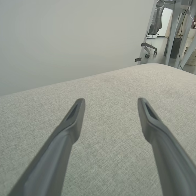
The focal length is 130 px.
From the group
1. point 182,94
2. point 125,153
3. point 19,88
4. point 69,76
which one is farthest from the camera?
point 69,76

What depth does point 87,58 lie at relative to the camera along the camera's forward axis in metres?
0.58

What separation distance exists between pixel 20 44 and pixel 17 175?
1.329ft

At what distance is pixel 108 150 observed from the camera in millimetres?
156

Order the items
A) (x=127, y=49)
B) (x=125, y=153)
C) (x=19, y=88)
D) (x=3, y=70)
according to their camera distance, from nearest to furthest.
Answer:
(x=125, y=153), (x=3, y=70), (x=19, y=88), (x=127, y=49)

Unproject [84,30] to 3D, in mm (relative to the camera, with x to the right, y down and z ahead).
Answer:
(-53, -261, 508)

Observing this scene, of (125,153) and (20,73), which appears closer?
(125,153)

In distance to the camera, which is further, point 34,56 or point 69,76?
point 69,76

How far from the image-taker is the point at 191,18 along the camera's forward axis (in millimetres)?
1030

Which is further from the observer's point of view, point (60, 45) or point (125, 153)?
point (60, 45)

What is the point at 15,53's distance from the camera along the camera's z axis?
16.36 inches

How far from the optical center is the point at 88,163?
0.464 ft

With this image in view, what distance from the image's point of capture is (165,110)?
234 mm

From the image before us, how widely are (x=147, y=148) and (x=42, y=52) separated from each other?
0.45m

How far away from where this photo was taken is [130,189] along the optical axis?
12.4cm

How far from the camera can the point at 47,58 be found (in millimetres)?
481

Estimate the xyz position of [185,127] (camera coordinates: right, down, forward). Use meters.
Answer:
(0.138, 0.047, 0.201)

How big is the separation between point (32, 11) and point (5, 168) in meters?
0.42

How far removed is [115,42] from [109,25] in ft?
0.30

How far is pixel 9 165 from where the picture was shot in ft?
0.44

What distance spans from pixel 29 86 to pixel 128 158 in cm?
45.9

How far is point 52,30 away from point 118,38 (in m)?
0.32

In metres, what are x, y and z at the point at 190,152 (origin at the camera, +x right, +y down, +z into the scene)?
(0.120, 0.070, 0.164)
